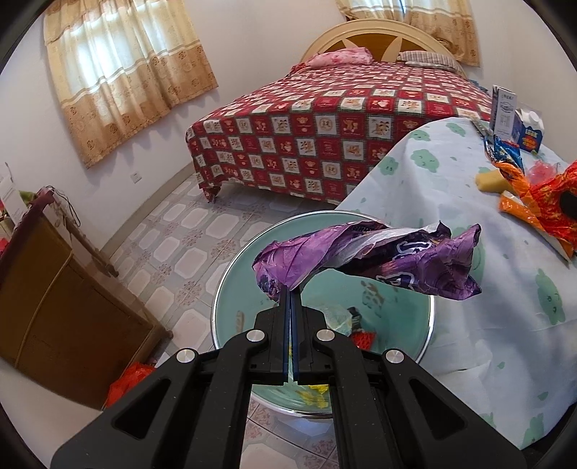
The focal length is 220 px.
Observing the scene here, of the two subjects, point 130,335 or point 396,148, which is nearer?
point 396,148

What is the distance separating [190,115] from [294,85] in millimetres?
1226

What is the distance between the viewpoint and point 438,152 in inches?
11.09

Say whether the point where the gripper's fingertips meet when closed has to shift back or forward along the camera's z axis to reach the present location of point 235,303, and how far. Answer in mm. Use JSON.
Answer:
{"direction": "forward", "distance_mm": 113}

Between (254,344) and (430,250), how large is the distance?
0.088m

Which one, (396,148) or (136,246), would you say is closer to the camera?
(396,148)

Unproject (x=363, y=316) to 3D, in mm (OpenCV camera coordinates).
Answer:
(131, 137, 358)

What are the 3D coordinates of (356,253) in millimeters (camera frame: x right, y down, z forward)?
(34, 8, 108)

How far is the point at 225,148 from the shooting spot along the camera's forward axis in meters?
1.061

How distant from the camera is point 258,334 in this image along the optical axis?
76 mm

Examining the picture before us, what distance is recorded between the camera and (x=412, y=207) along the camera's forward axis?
233 mm

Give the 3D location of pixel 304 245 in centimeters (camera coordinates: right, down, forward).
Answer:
(0.8, 0.4, 12.1)

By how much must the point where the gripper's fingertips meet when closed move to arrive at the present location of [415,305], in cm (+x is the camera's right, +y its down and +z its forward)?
(12.7, 3.3, 5.9)

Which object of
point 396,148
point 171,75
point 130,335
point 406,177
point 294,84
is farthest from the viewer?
point 171,75

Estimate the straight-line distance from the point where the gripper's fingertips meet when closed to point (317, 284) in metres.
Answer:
0.217

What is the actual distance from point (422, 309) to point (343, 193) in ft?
2.554

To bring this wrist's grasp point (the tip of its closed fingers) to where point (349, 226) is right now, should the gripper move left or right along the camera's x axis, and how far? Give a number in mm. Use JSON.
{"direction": "right", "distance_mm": 32}

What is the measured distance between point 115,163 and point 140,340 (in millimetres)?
1428

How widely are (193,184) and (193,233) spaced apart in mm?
707

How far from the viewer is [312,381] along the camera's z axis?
0.065m

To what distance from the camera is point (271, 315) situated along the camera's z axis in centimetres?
9.4

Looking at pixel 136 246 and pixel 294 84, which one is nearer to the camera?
pixel 294 84

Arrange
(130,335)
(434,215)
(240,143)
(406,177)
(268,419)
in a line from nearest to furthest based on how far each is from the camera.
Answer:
1. (434,215)
2. (406,177)
3. (268,419)
4. (130,335)
5. (240,143)

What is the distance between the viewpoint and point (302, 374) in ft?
0.209

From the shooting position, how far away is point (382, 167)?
0.454m

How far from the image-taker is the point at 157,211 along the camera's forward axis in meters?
1.689

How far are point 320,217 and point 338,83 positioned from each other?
998 mm
